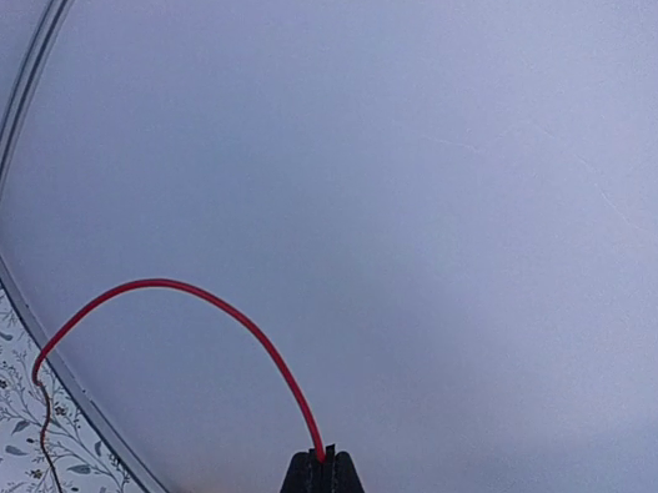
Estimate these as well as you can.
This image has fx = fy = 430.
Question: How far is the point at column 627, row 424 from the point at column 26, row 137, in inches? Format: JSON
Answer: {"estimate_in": 34.4}

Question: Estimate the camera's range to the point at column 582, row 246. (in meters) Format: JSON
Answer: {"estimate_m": 0.295}

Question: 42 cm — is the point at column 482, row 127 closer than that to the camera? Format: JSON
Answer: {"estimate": true}

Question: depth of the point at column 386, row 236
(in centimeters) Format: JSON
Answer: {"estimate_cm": 35.8}

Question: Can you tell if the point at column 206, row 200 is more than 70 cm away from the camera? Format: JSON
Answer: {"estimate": false}

